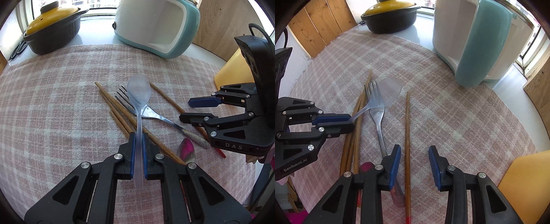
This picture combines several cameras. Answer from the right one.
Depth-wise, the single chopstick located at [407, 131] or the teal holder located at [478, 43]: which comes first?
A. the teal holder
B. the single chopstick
A.
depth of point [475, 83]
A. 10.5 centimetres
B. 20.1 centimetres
A.
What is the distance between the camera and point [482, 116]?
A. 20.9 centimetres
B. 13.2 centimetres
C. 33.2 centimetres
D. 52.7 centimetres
B.
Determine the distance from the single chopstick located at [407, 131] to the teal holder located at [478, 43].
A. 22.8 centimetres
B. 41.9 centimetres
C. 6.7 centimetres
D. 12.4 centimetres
D.
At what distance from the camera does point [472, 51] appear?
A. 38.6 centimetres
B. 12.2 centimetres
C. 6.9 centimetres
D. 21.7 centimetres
C.
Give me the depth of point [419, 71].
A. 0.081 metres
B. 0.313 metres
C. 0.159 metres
C.
